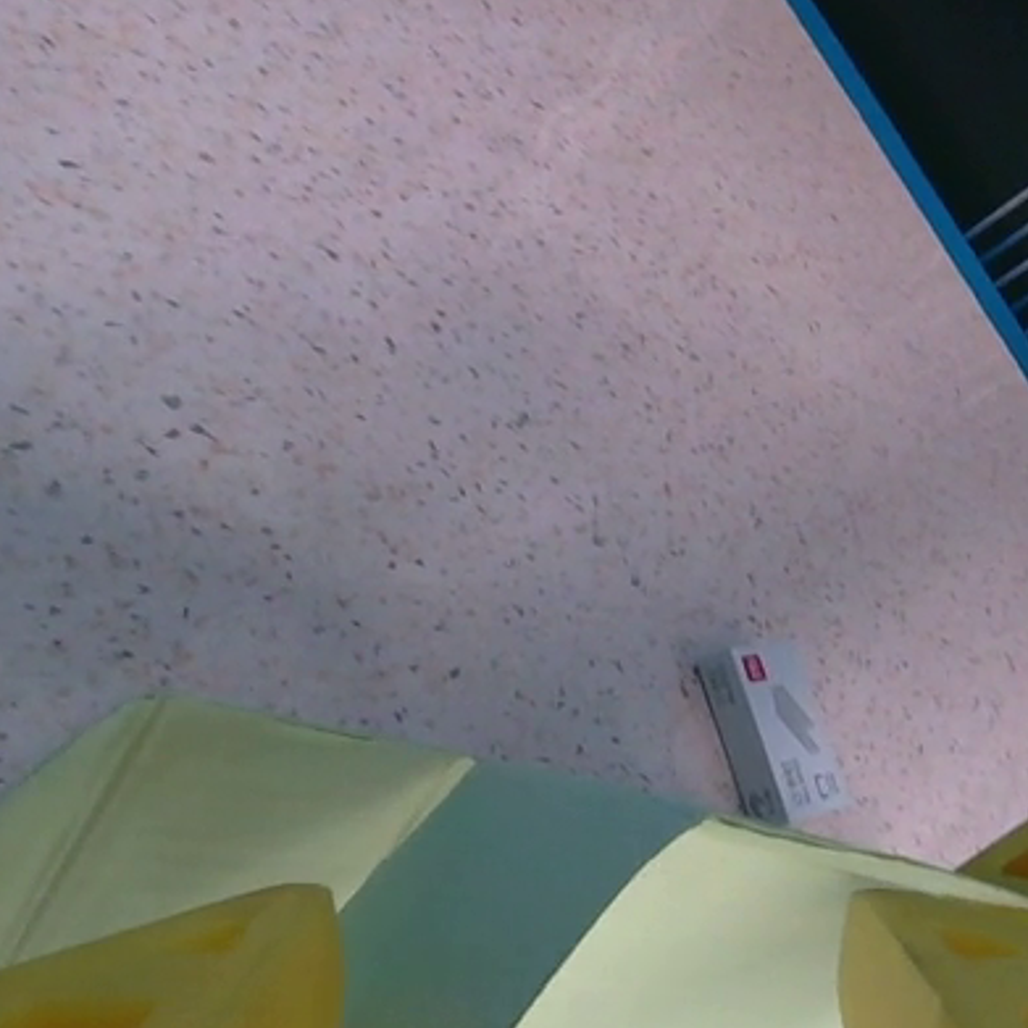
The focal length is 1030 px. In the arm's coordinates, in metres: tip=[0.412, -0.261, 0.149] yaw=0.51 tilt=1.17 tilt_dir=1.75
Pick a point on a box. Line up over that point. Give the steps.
Box: pixel (761, 695)
Where the gripper would land: (497, 968)
Offset right in the picture ≈ 0.153 m
Offset up in the picture ≈ 0.115 m
Picture right, in the arm's axes = (cos(yaw), sin(yaw)) = (cos(0.51), sin(0.51)) = (0.873, 0.488)
Picture up, in the arm's axes = (-sin(yaw), cos(yaw)) = (-0.488, 0.873)
Move = offset right × picture right + offset up × picture up = 0.153 × (0.873, 0.488) + 0.115 × (-0.488, 0.873) = (0.077, 0.175) m
Target = tip + move = (0.412, -0.261) + (0.077, 0.175) = (0.489, -0.086) m
Distance to move = √(0.077² + 0.175²) = 0.191 m
Lined up before moving (within 0.02 m)? 0.191 ≥ 0.02, so no
